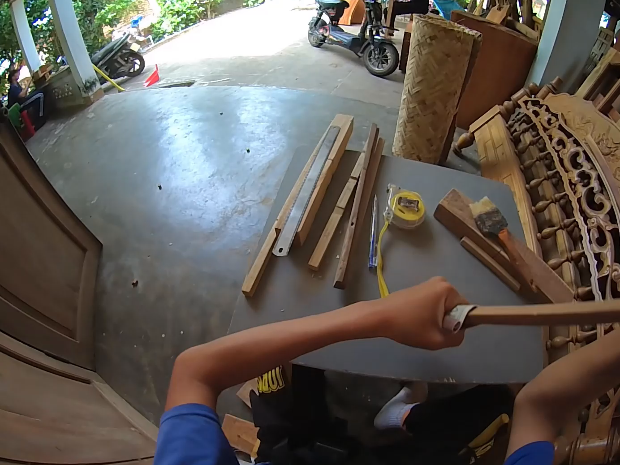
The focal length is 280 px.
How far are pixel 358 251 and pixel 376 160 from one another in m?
0.195

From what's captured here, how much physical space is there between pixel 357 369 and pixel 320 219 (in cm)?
22.3

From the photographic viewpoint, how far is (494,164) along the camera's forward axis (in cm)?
90.5

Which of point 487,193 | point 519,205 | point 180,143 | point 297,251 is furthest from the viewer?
point 180,143

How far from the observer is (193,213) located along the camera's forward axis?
110.5 cm

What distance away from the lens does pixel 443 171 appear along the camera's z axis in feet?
1.612

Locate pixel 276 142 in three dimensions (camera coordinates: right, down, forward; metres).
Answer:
(-0.174, -0.467, 1.377)

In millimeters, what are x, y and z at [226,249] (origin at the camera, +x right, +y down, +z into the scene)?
(-311, 61, 989)

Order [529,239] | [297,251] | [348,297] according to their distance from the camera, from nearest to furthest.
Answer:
1. [348,297]
2. [297,251]
3. [529,239]

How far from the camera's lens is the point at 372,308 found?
24.6 cm

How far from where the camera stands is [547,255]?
1.951ft

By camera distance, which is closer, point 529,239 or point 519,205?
point 529,239

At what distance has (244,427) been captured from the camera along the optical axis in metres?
0.618

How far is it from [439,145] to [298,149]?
2.941 feet

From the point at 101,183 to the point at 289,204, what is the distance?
1534 millimetres

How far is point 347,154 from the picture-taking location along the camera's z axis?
522 millimetres

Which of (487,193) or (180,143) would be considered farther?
(180,143)

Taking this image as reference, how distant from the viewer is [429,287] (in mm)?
235

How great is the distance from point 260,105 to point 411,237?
1.578m

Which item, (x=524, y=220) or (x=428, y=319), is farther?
(x=524, y=220)

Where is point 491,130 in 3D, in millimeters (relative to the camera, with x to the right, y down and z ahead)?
(830, -488, 1008)

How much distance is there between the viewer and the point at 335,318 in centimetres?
24.7

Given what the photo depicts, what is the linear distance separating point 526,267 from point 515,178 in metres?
0.639
